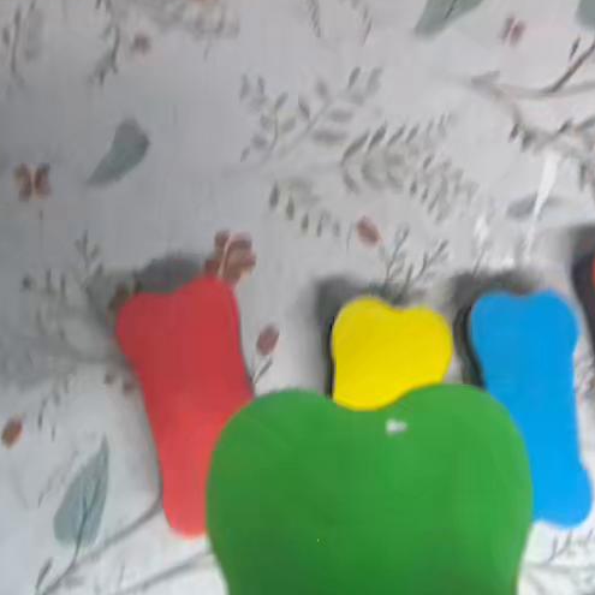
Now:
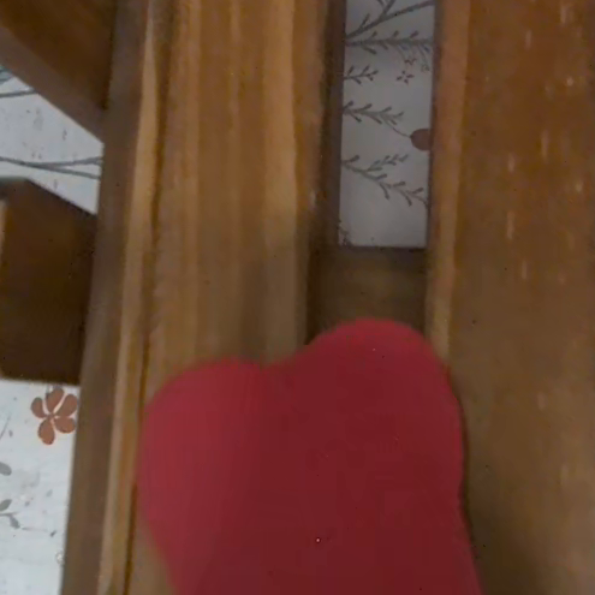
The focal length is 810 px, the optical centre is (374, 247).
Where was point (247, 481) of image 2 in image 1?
out of view
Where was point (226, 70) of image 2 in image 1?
out of view
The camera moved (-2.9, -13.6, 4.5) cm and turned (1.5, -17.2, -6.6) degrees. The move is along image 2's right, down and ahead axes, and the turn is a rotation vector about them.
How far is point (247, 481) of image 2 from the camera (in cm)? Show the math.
Same point in image 1: out of view, so can't triangulate
Estimated depth: about 9.5 cm
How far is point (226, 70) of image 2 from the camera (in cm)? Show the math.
Same point in image 1: out of view, so can't triangulate
Estimated depth: about 12.0 cm
